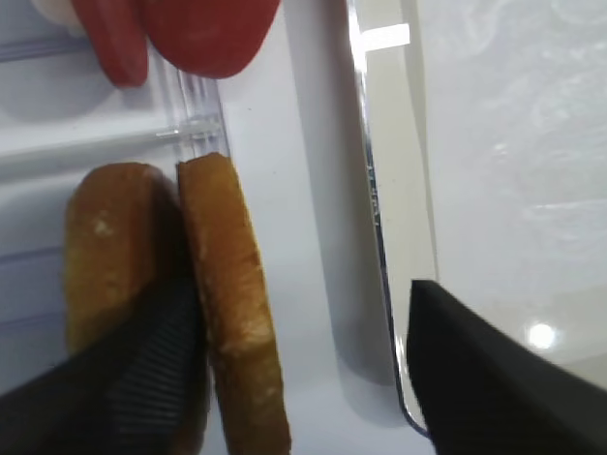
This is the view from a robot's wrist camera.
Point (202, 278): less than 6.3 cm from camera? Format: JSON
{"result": false}

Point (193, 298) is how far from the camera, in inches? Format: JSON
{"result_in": 4.5}

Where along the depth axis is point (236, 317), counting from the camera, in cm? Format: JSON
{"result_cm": 11.3}

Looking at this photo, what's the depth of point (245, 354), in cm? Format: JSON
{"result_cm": 11.2}

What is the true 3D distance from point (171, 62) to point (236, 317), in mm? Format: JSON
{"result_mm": 103}

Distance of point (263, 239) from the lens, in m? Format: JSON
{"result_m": 0.217}

